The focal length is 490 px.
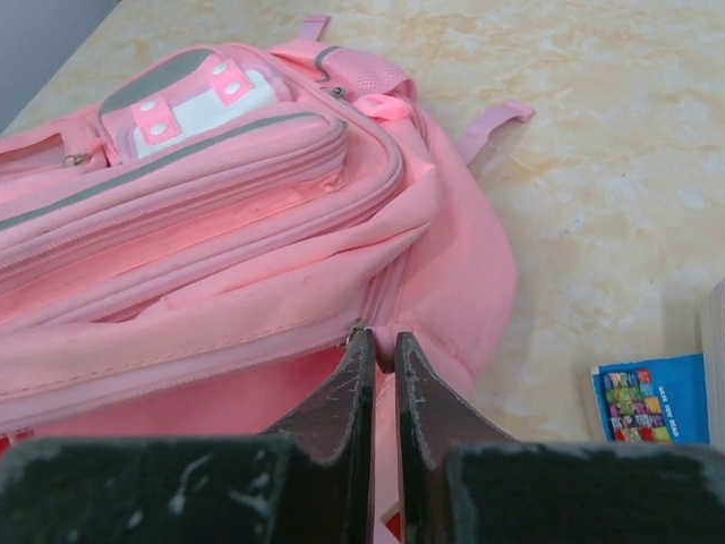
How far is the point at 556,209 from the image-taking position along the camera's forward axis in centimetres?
35.2

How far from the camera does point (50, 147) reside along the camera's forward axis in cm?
39.3

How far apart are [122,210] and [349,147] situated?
0.114m

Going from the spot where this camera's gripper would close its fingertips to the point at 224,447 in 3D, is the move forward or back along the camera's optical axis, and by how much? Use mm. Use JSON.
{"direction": "back", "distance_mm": 114}

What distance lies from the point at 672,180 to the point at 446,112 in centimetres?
18.9

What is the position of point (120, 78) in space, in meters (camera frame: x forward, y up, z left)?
(0.570, 0.216, 0.269)

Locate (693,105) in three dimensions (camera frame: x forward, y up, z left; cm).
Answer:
(36.7, 13.3, -26.4)

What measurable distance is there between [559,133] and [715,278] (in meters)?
0.162

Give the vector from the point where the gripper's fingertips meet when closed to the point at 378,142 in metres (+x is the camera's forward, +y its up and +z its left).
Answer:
(0.114, 0.091, 0.000)

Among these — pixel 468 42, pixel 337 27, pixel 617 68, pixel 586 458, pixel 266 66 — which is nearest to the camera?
pixel 586 458

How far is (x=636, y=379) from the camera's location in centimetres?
25.7

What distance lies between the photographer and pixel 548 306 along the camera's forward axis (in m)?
0.317

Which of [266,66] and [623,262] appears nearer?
[623,262]

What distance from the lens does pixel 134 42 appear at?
1.976 feet

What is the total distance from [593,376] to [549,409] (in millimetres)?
38

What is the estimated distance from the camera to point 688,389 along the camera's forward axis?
9.80 inches

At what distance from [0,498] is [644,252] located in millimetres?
358

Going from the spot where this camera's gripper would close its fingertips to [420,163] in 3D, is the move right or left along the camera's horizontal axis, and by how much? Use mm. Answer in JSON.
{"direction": "right", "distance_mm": 22}

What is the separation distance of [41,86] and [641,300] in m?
0.733

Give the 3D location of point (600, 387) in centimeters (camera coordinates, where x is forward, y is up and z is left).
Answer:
(25.9, -6.3, -13.2)

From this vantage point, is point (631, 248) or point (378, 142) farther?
point (631, 248)

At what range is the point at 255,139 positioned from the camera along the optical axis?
0.254 metres

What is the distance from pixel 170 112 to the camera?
359 mm

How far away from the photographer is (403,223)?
227 millimetres

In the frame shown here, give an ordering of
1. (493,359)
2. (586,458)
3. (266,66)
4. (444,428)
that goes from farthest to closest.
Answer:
(266,66)
(493,359)
(444,428)
(586,458)

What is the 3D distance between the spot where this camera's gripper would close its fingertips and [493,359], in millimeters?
181

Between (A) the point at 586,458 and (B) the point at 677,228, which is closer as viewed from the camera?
(A) the point at 586,458
